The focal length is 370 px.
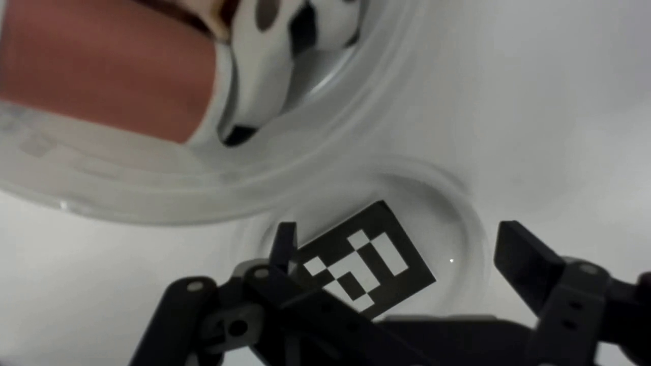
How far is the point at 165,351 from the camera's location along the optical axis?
8.4 cm

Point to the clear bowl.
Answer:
[224,201]

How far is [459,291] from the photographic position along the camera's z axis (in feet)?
0.621

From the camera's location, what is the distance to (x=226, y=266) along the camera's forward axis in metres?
0.171

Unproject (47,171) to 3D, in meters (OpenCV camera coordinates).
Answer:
(-0.111, -0.006, 0.148)

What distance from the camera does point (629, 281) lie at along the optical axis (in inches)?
7.78

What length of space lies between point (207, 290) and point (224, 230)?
61mm

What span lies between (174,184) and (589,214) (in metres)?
0.192

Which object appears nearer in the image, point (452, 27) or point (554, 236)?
point (452, 27)

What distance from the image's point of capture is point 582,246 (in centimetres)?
18.7

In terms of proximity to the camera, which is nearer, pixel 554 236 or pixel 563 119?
pixel 563 119

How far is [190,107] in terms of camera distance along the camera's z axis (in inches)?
3.25

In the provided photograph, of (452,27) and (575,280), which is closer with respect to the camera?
(575,280)

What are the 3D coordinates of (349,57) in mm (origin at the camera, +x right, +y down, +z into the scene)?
(9, -50, 145)

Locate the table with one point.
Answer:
(549, 137)

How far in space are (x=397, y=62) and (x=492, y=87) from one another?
4.2 cm

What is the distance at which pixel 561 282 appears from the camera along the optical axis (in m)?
0.102

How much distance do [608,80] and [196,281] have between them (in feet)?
0.590

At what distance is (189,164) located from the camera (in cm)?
15.3
